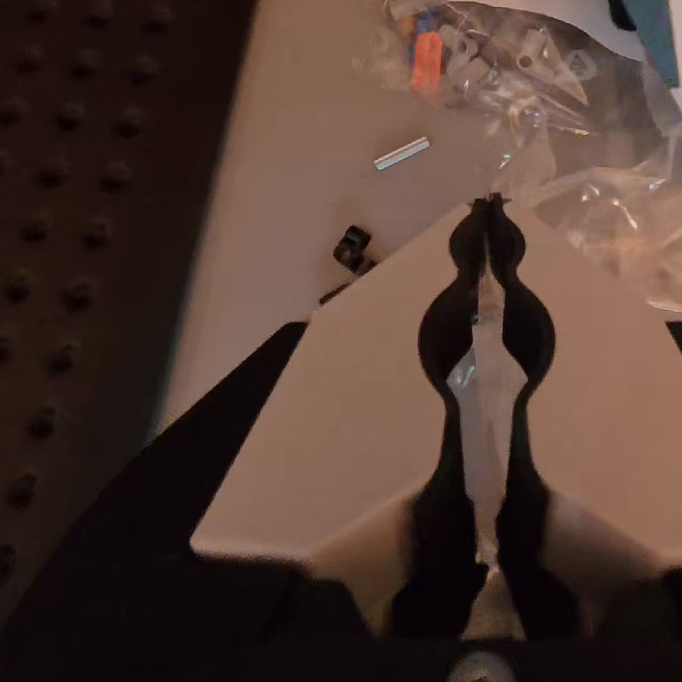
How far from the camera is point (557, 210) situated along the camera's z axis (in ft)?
0.74

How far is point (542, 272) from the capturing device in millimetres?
101

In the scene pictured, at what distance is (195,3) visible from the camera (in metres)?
0.25

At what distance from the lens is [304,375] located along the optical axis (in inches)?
3.52

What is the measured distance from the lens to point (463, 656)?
0.06m

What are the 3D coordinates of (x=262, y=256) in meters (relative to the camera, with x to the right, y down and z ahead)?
(-0.027, -0.035, 0.253)

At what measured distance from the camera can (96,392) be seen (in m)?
0.24

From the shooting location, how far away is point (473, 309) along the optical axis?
0.23m

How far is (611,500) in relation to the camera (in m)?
0.07

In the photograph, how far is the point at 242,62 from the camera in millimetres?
263
